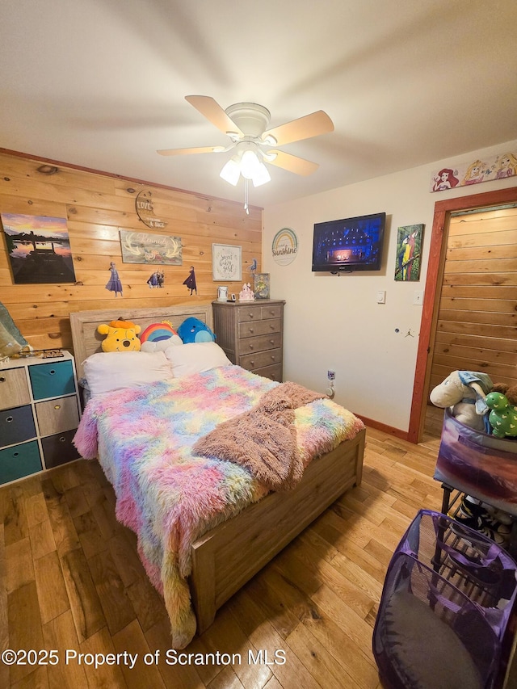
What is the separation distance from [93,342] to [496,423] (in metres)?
2.71

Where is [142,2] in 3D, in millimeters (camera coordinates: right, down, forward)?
(-381, -1123, 921)

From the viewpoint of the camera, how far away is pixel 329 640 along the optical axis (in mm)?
1140

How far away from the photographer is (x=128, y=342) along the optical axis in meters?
2.44

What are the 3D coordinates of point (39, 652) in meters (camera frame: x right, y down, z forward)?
(-0.85, 1.19, 1.09)

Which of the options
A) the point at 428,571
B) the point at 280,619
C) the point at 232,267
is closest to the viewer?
the point at 428,571

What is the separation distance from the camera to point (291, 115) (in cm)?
156

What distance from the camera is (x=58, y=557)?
1.46 metres

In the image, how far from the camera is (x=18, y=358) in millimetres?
2033

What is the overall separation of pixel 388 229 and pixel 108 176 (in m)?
2.43

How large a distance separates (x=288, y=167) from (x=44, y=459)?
265 cm

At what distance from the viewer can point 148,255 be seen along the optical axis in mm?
2680

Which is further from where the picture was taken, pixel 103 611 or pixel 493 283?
pixel 493 283

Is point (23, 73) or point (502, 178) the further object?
point (502, 178)

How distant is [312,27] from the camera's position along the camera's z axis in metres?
1.01

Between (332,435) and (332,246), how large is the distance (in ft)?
6.24

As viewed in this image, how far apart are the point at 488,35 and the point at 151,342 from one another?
2.64 meters

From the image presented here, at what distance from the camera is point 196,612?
1120 mm

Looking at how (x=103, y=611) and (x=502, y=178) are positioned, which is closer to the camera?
(x=103, y=611)

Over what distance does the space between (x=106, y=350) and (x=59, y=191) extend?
1276 millimetres

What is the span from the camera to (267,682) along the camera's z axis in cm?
102

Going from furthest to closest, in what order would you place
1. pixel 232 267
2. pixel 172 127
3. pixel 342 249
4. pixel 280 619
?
pixel 232 267 → pixel 342 249 → pixel 172 127 → pixel 280 619

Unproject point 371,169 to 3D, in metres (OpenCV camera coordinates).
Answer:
(0.92, -1.42, 2.27)
